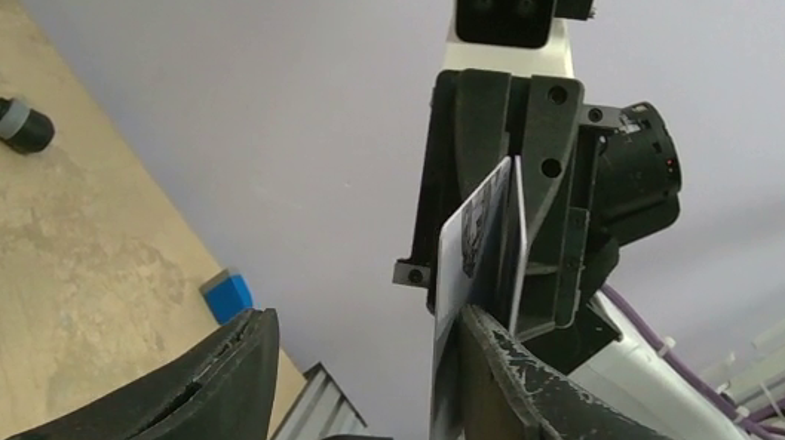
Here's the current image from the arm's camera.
Input: Which way is the card at (477, 283) from the gripper, left or right?
[a] left [b] right
Output: [b]
Input: Along the approach direction, how far must the gripper still advance to reach the card at (477, 283)? A rough figure will do.
Output: 1 centimeter.
